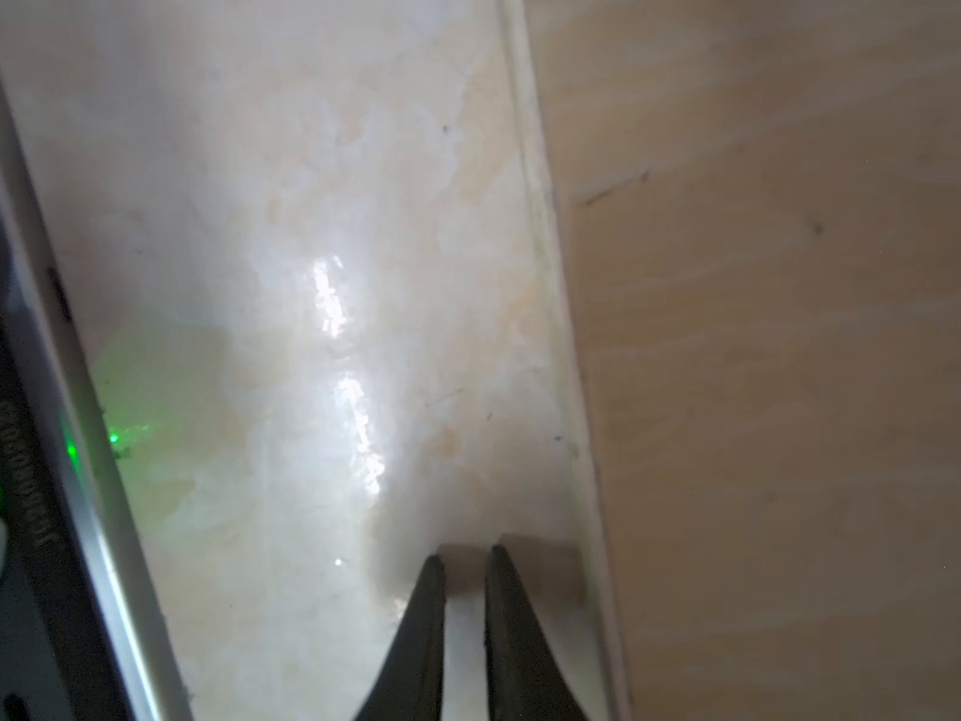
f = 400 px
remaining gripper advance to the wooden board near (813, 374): 1.4 cm
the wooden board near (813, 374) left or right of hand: Right
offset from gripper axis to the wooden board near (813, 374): Right 7.5 cm, up 4.6 cm
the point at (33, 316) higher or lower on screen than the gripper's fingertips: Higher
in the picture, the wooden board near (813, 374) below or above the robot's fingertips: Above
